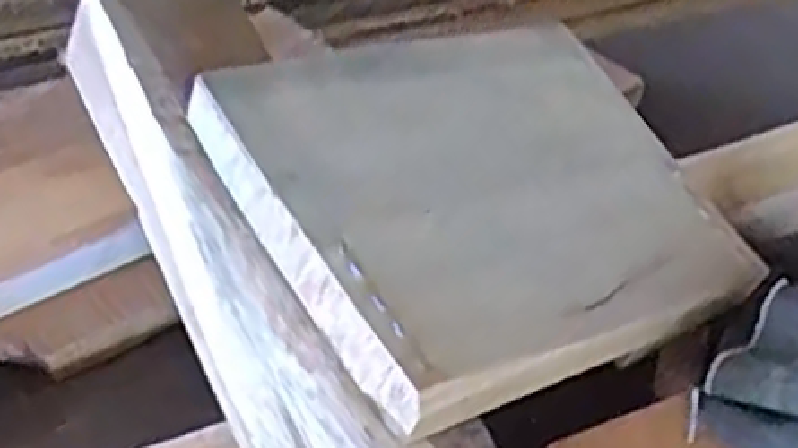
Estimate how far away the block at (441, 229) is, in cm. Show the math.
Edge pixels: (191, 95), (765, 276)
True size ≈ 21.6 cm
Apparent size = √((765 - 191)² + (276 - 95)²) = 602 px
Focal length ≈ 1100 px
Distance = focal length × true size / apparent size = 1100 × 21.6 / 602 = 39.5 cm
